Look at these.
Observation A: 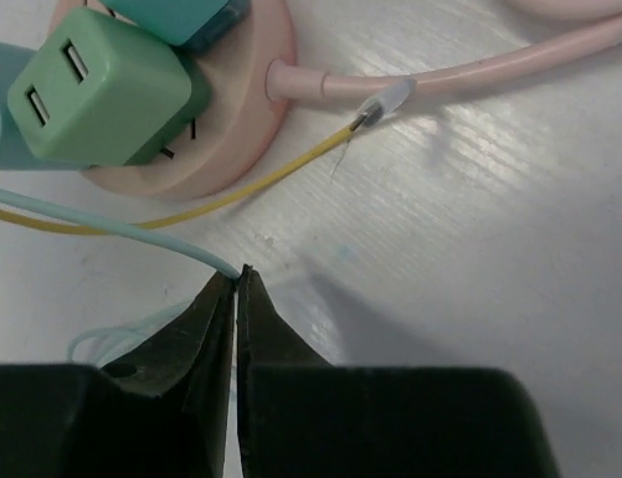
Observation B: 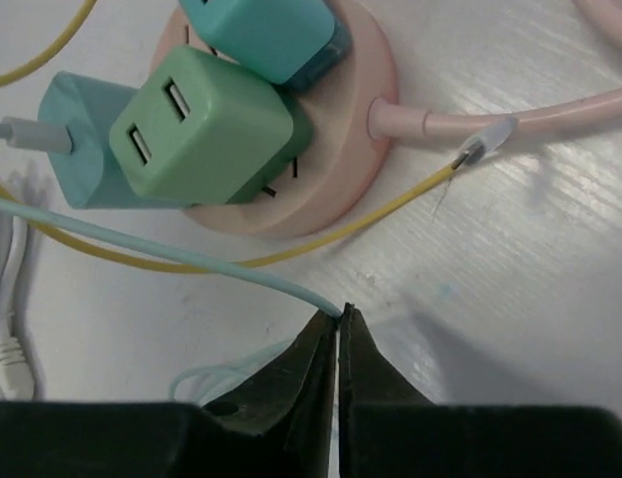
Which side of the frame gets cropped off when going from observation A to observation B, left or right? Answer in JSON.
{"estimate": "right"}
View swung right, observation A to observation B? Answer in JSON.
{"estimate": "no"}
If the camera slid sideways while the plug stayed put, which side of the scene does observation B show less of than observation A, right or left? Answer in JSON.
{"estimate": "right"}
